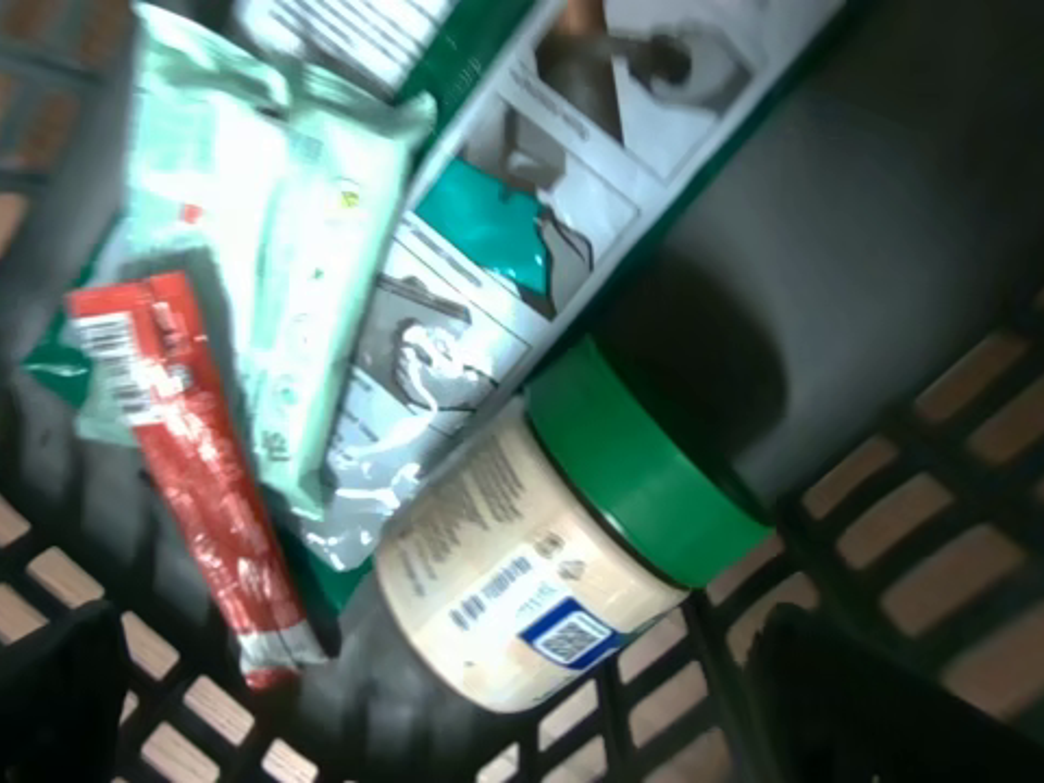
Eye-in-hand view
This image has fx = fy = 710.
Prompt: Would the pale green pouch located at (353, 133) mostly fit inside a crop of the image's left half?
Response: yes

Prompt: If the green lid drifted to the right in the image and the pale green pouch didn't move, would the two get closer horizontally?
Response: no

